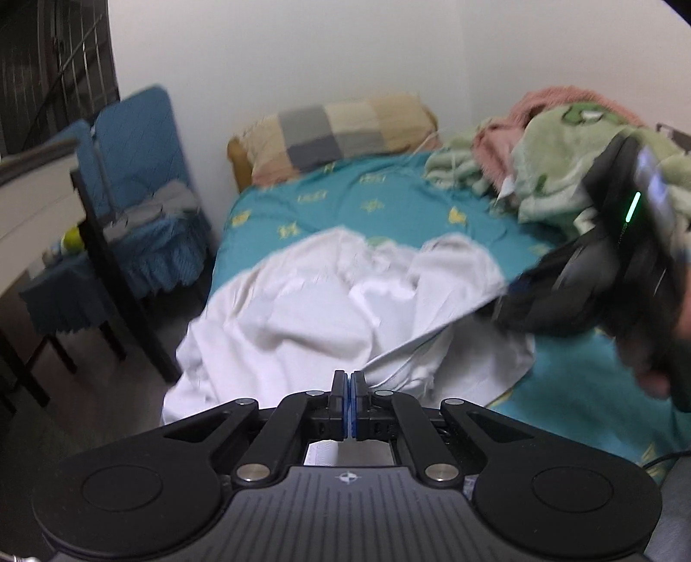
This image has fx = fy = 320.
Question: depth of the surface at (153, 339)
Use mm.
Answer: The camera is separated from the surface at (153, 339) by 824 mm.

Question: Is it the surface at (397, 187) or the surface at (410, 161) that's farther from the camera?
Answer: Depth comparison of the surface at (397, 187) and the surface at (410, 161): the farther is the surface at (410, 161).

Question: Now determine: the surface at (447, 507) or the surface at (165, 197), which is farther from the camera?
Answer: When the surface at (447, 507) and the surface at (165, 197) are compared by camera distance, the farther is the surface at (165, 197).

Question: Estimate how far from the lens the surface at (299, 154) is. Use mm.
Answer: The distance between the camera and the surface at (299, 154) comes out to 937 mm.

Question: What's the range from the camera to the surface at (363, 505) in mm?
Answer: The surface at (363, 505) lies at roughly 51 mm from the camera.

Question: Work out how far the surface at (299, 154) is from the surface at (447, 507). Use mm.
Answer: The distance from the surface at (299, 154) to the surface at (447, 507) is 1033 mm.

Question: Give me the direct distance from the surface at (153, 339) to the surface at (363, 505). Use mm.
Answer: As the crow flies, the surface at (153, 339) to the surface at (363, 505) is 968 mm.

